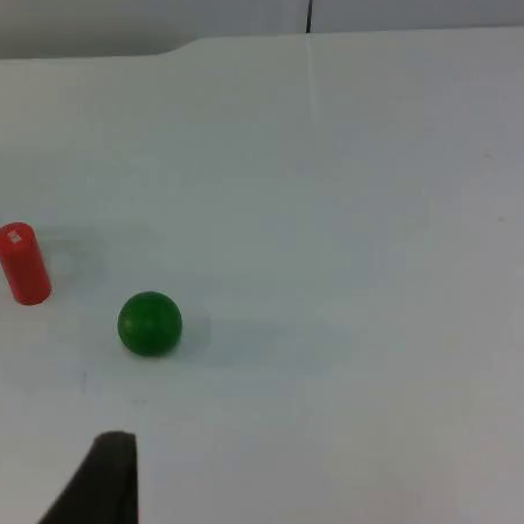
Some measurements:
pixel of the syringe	not found
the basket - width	not in view
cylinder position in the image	(22, 264)
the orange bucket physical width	not in frame
